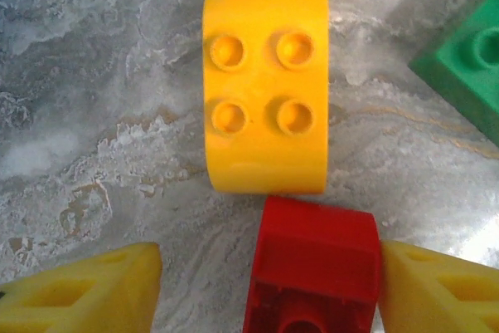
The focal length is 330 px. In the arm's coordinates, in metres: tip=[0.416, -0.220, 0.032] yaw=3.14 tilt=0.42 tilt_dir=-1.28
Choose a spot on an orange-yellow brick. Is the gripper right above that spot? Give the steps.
Orange-yellow brick: pixel (266, 87)
Spot straight below the gripper: (264, 260)
Offset right in the image ≈ 0.002 m
Offset up in the image ≈ 0.048 m
Image right, in the arm's axes = (cos(yaw), sin(yaw)) = (cos(3.14), sin(3.14)) = (-1.000, 0.002)
Image up, in the arm's axes = (-sin(yaw), cos(yaw)) = (-0.002, -1.000)
Move = offset right · image right + offset up · image up = 0.002 · (-1.000, 0.002) + 0.048 · (-0.002, -1.000) = (-0.002, -0.048) m
Goal = tip + move = (0.416, -0.220) + (-0.002, -0.048) = (0.414, -0.268) m
Distance to move = √((-0.002)² + (-0.048)²) = 0.048 m
Lined up (within 0.02 m)? 0.048 ≥ 0.02, so no
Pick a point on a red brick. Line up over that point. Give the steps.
Red brick: pixel (314, 270)
Spot straight below the gripper: (264, 260)
Offset right in the image ≈ 0.014 m
Offset up in the image ≈ 0.001 m
Image right, in the arm's axes = (cos(yaw), sin(yaw)) = (cos(3.14), sin(3.14)) = (-1.000, 0.002)
Image up, in the arm's axes = (-sin(yaw), cos(yaw)) = (-0.002, -1.000)
Move = offset right · image right + offset up · image up = 0.014 · (-1.000, 0.002) + 0.001 · (-0.002, -1.000) = (-0.014, -0.001) m
Goal = tip + move = (0.416, -0.220) + (-0.014, -0.001) = (0.402, -0.221) m
Distance to move = √((-0.014)² + (-0.001)²) = 0.014 m
Lined up to begin with (within 0.02 m)? 0.014 < 0.02, so yes
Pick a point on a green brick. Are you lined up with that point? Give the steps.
Green brick: pixel (480, 71)
Spot straight below the gripper: (264, 260)
Offset right in the image ≈ 0.053 m
Offset up in the image ≈ 0.051 m
Image right, in the arm's axes = (cos(yaw), sin(yaw)) = (cos(3.14), sin(3.14)) = (-1.000, 0.002)
Image up, in the arm's axes = (-sin(yaw), cos(yaw)) = (-0.002, -1.000)
Move = offset right · image right + offset up · image up = 0.053 · (-1.000, 0.002) + 0.051 · (-0.002, -1.000) = (-0.053, -0.051) m
Goal = tip + move = (0.416, -0.220) + (-0.053, -0.051) = (0.363, -0.271) m
Distance to move = √((-0.053)² + (-0.051)²) = 0.074 m
Lined up (within 0.02 m)? 0.074 ≥ 0.02, so no
